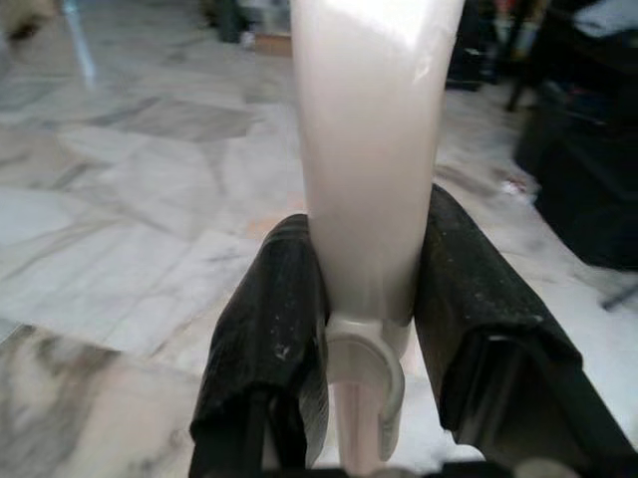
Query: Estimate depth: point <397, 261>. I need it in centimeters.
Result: 6.9 centimeters.
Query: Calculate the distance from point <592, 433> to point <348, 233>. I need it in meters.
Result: 0.054 meters.
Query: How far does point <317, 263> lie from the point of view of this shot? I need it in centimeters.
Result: 7.2 centimeters.
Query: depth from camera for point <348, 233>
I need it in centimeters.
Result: 6.7 centimeters.
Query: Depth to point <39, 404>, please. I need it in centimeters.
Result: 78.9 centimeters.
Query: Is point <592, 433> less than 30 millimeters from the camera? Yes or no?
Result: No.
